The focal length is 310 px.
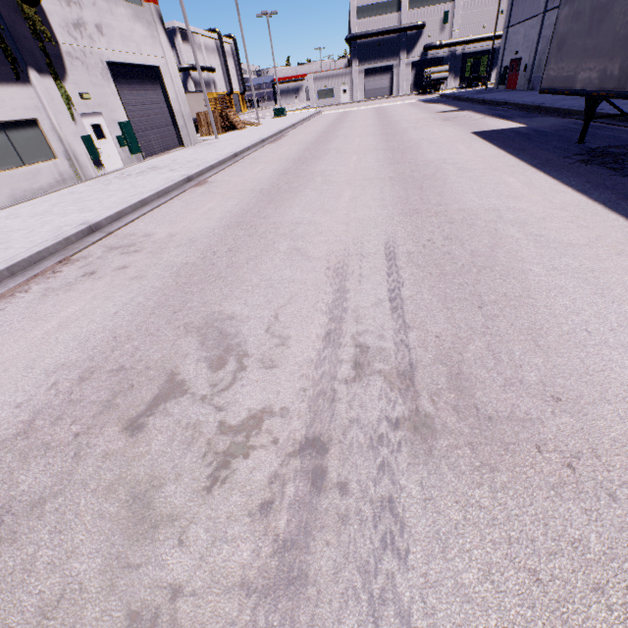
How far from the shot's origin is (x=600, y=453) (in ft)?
6.77

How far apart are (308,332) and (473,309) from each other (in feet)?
6.04

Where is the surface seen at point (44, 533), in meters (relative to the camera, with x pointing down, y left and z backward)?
(1.45, 1.78, -2.07)

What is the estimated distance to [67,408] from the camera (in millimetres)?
2973

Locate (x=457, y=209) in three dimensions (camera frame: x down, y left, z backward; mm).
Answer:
(-2023, -2783, -6078)

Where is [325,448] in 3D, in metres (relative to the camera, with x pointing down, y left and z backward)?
(1.00, -0.08, -2.32)

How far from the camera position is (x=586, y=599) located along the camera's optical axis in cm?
152

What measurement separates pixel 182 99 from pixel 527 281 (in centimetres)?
2578

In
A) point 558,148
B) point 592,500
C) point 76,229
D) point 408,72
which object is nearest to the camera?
point 592,500

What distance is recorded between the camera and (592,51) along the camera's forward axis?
8.53 m

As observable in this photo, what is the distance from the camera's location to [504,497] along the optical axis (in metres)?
1.92

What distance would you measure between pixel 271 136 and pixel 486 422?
23010mm

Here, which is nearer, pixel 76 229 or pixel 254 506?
pixel 254 506

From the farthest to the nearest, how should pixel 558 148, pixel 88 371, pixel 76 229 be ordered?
pixel 558 148, pixel 76 229, pixel 88 371

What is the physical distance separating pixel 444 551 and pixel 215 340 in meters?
2.78

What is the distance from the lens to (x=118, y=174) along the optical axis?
46.1 feet

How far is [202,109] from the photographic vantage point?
37.4m

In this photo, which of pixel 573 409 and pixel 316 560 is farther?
pixel 573 409

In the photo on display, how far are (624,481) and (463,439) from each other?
896mm

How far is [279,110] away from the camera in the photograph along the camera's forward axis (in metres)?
39.0

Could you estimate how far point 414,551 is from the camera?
1753 millimetres

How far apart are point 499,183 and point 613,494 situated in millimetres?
7089

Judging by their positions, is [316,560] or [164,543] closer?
[316,560]
